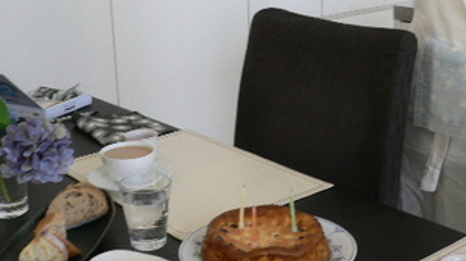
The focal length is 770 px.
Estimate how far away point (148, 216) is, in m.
1.133
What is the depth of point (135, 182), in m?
1.404
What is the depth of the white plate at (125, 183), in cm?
141.5
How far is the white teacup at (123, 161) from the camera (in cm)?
140.4
